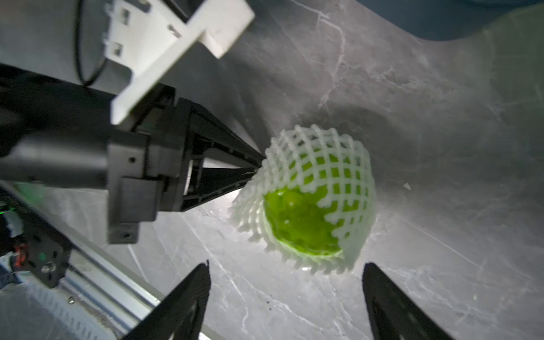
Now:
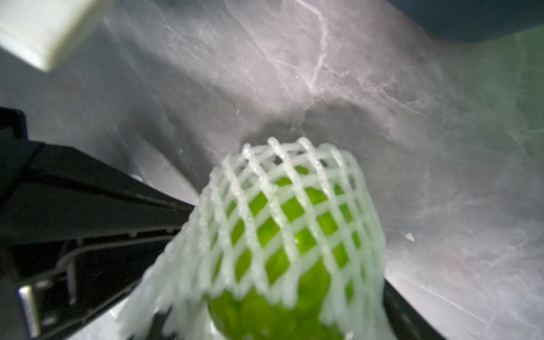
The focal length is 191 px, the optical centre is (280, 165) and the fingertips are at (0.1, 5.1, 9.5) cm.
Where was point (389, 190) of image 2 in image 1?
[390, 149]
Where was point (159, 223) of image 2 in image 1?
[243, 148]
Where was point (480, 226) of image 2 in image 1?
[467, 180]
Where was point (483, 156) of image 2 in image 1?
[465, 124]
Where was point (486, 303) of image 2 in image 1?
[477, 248]
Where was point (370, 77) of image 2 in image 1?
[374, 68]
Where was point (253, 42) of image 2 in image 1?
[297, 50]
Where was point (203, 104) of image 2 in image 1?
[263, 90]
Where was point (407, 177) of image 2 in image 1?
[404, 139]
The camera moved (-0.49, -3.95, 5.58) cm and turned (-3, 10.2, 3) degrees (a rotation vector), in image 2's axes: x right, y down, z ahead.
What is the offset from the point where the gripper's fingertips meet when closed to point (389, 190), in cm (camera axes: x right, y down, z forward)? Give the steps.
In image 1: (390, 149)
Lens distortion: small
Without the rotation = (390, 149) rotated by (3, -10.2, -3) degrees = (348, 136)
Parallax in y = 136 - 190 = -54 px
Pixels from centre = 136 - 165 = -29 px
Depth = (focal length · move down - pixels from centre · move ahead) / parallax = (191 · (-3.95) - (-29) · 5.58) / (-54) = (-754.45 - (-161.82)) / (-54) = -592.63 / (-54) = 11.0 cm
Right of the camera = (x - centre x) · depth / focal length = (389 - 280) · 11.0 / 191 = 6.3 cm
Down from the camera = (y - centre y) · depth / focal length = (190 - 165) · 11.0 / 191 = 1.4 cm
Offset = (right, down, depth) - fingertips = (6.3, 1.4, 11.0) - (0.1, 5.1, 9.5) = (6.2, -3.7, 1.5) cm
Would the fingertips close on that exact spot? no
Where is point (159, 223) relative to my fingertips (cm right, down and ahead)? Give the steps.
In image 1: (243, 148)
Lens distortion: small
Without the rotation = (243, 148) rotated by (3, -10.2, -3) degrees = (205, 140)
Parallax in y = 140 - 223 = -83 px
Pixels from centre = 140 - 165 = -25 px
Depth = (focal length · move down - pixels from centre · move ahead) / parallax = (191 · (-3.95) - (-25) · 5.58) / (-83) = (-754.45 - (-139.5)) / (-83) = -614.95 / (-83) = 7.4 cm
Right of the camera = (x - centre x) · depth / focal length = (159 - 280) · 7.4 / 191 = -4.7 cm
Down from the camera = (y - centre y) · depth / focal length = (223 - 165) · 7.4 / 191 = 2.2 cm
Offset = (right, down, depth) - fingertips = (-4.7, 2.2, 7.4) - (0.1, 5.1, 9.5) = (-4.8, -2.9, -2.1) cm
Would the fingertips close on that exact spot? no
